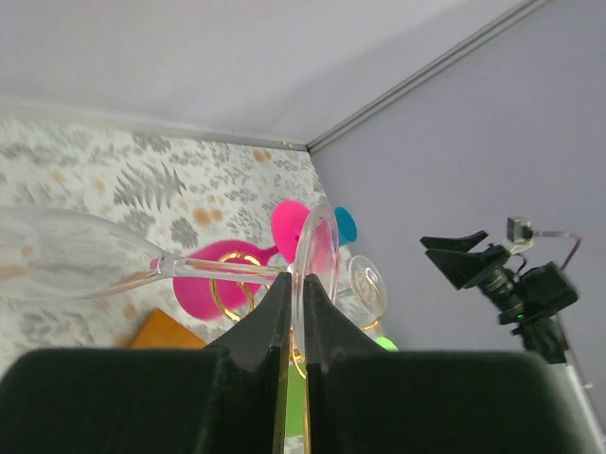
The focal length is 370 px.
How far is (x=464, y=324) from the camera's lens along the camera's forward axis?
1.026 m

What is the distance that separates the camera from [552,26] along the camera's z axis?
32.85 inches

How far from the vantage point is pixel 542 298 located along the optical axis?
23.17 inches

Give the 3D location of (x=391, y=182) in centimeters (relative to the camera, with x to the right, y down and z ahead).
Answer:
(25.5, -14.8, 109.5)

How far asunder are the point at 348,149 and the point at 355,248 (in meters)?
0.312

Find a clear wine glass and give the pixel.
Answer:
(65,250)

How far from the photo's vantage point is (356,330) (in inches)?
3.44

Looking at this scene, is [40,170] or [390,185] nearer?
[40,170]

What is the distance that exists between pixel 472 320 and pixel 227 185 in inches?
29.42

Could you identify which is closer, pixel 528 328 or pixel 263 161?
pixel 528 328

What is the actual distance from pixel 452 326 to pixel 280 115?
750 mm

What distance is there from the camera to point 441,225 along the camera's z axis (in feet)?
3.376

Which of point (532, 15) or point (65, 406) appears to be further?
point (532, 15)

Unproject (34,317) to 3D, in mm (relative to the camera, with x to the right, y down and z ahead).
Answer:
(-340, 107, 456)

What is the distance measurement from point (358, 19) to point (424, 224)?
58.4 cm

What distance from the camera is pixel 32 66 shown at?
49.7cm

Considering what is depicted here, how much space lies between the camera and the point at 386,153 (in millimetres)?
1092

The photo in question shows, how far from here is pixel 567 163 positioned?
849 mm
